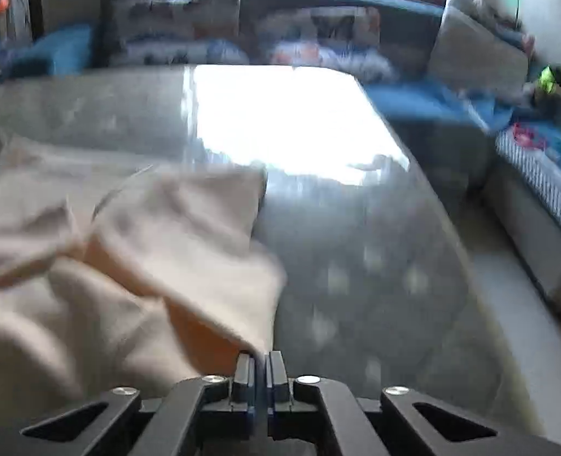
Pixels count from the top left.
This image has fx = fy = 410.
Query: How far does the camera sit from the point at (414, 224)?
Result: 329 millimeters.
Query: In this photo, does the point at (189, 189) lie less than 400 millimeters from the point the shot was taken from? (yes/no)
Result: Yes.
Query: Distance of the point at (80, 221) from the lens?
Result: 265 millimeters.
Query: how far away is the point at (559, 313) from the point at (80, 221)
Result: 1494 millimeters.
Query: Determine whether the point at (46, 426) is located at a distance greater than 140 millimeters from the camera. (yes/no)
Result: No.
